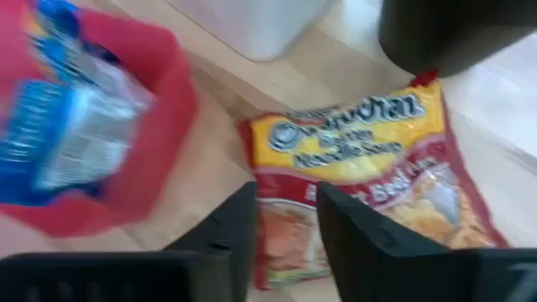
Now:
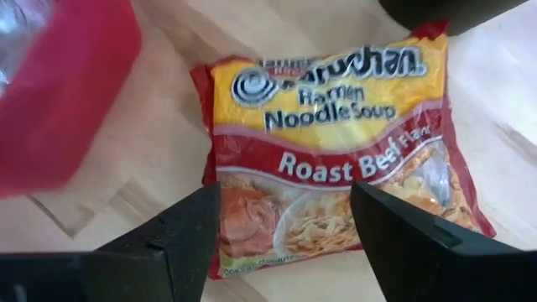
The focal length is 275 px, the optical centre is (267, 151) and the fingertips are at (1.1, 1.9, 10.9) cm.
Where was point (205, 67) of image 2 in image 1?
[247, 122]
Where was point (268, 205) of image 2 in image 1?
[302, 227]
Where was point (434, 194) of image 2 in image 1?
[442, 214]
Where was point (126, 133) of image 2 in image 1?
[190, 176]
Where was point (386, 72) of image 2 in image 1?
[390, 116]
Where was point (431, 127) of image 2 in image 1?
[437, 157]
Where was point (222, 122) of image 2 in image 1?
[262, 164]
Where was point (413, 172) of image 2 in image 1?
[421, 195]
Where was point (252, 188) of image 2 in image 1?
[288, 214]
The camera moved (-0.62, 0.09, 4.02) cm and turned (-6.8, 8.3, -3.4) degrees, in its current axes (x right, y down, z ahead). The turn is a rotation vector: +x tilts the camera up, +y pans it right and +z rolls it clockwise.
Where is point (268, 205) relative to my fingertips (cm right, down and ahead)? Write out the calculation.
Match in image 1: (302, 227)
Lens distortion: small
Without the rotation = (302, 227) rotated by (6.8, -8.3, 3.4) degrees = (258, 193)
Parallax in y = 193 - 205 = -12 px
Pixels from centre = 193 - 151 = 42 px
Depth = (focal length · move down - pixels from centre · move ahead) / parallax = (275 · 0.09 - 42 · 4.02) / (-12) = (24.75 - 168.84) / (-12) = -144.09 / (-12) = 12.0 cm
Right of the camera = (x - centre x) · depth / focal length = (268 - 267) · 12.0 / 275 = 0.0 cm
Down from the camera = (y - centre y) · depth / focal length = (205 - 151) · 12.0 / 275 = 2.4 cm
From the fingertips = (right, down, depth) - fingertips = (0.0, 2.4, 12.0) - (1.1, 1.9, 10.9) = (-1.1, 0.5, 1.1) cm
If I closed now, would that point be between the fingertips? maybe
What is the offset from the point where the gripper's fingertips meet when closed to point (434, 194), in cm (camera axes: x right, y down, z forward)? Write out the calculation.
Match in image 1: (442, 214)
Lens distortion: small
Without the rotation = (442, 214) rotated by (6.8, -8.3, 3.4) degrees = (385, 185)
Parallax in x = 385 - 434 = -49 px
Pixels from centre = 385 - 267 = 118 px
Depth = (focal length · move right - pixels from centre · move ahead) / parallax = (275 · (-0.62) - 118 · 4.02) / (-49) = (-170.5 - 474.36) / (-49) = -644.86 / (-49) = 13.2 cm
Right of the camera = (x - centre x) · depth / focal length = (434 - 267) · 13.2 / 275 = 8.0 cm
Down from the camera = (y - centre y) · depth / focal length = (194 - 151) · 13.2 / 275 = 2.1 cm
From the fingertips = (right, down, depth) - fingertips = (8.0, 2.1, 13.2) - (1.1, 1.9, 10.9) = (6.9, 0.2, 2.3) cm
If I closed now, would that point be between the fingertips? no
